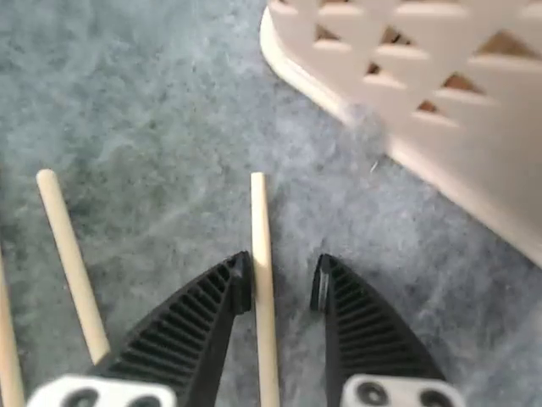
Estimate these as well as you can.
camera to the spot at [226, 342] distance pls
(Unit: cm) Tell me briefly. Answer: Depth: 10.7 centimeters.
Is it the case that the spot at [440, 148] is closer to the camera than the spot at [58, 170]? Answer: yep
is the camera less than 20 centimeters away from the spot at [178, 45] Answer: yep
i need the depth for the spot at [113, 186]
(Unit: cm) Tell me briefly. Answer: Around 13.1 centimeters.
